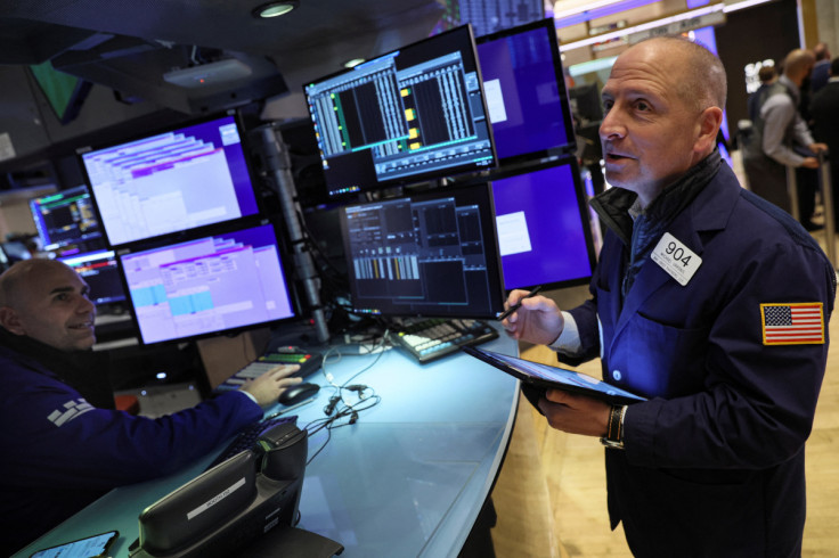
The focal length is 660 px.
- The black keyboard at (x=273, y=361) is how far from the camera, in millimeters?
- The camera is 1743 millimeters from the black keyboard at (x=273, y=361).
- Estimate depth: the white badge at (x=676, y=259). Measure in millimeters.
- 1048 millimeters, roughly.
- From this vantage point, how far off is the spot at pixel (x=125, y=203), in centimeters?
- The spot at pixel (x=125, y=203) sits about 182.5 centimeters away.
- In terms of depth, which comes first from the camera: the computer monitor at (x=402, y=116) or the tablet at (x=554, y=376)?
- That's the tablet.
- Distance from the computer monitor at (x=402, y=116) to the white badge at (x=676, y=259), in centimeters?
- Roughly 73.9 centimeters in a straight line.
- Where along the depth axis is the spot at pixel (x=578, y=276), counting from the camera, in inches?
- About 64.2 inches from the camera.
